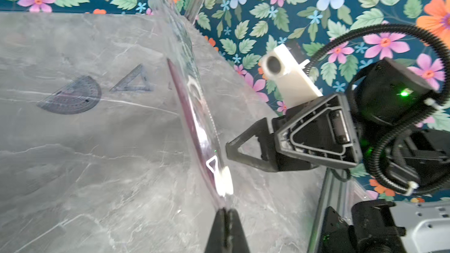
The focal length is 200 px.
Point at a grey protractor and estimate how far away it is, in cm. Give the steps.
Pixel: (77, 98)
Edges: (63, 87), (79, 113)
Size in pixels = sqrt((79 - 63)^2 + (113 - 87)^2) = 31 px
Actual size: about 5.5 cm
Distance from the camera = focal length * actual size / size in pixels = 200 * 5.5 / 31 = 35.5 cm
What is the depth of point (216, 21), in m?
0.781
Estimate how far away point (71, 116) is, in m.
0.330
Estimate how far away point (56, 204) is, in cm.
25.5
